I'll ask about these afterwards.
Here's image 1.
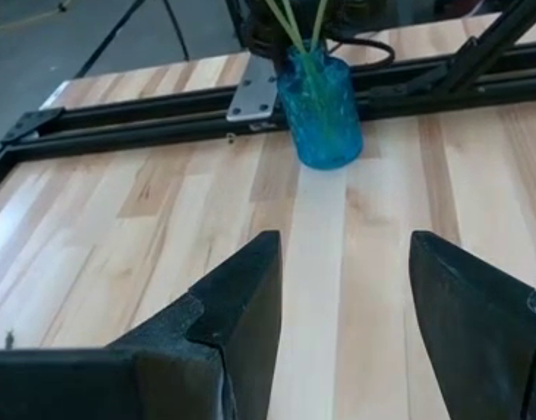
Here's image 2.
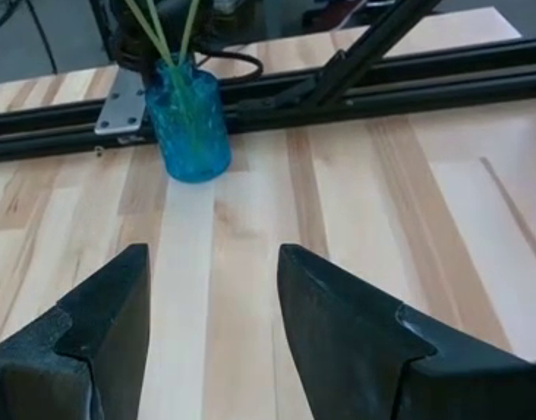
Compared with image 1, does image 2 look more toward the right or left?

Right.

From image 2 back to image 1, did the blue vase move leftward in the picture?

No.

